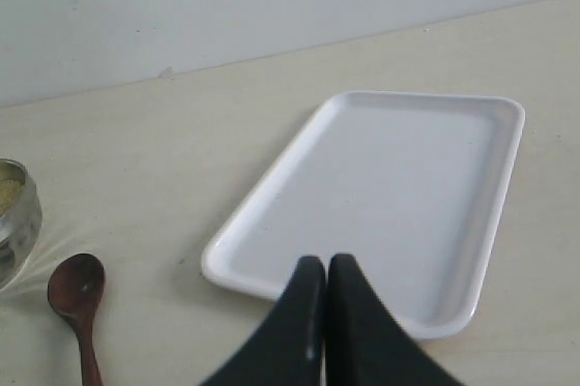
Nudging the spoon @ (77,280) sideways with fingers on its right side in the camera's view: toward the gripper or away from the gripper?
away from the gripper
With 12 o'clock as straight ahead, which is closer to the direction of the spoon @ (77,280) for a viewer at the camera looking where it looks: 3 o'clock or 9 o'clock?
9 o'clock
